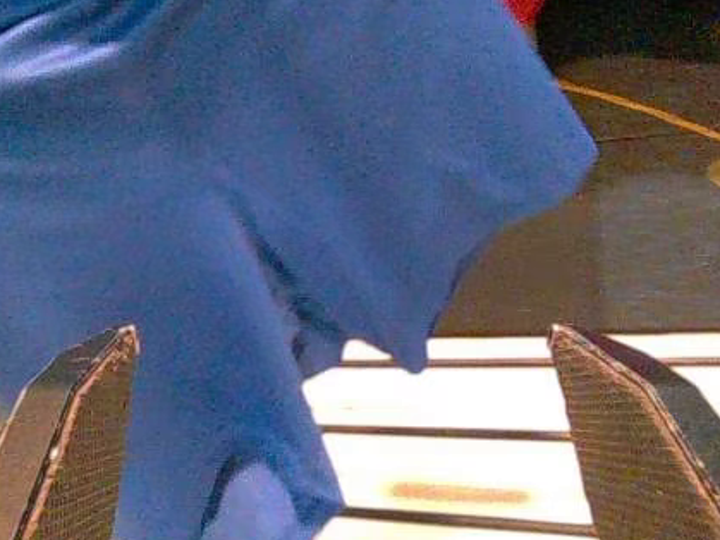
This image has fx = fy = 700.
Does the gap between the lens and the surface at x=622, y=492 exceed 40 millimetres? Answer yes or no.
Yes.

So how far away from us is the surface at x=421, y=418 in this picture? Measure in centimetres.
About 98.5 centimetres.

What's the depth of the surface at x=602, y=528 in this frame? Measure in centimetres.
About 10.3 centimetres.

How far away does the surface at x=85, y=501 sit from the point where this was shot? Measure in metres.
About 0.081 metres.

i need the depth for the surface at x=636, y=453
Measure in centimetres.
About 9.2 centimetres.

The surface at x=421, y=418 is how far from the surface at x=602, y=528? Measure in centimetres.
About 89.9 centimetres.

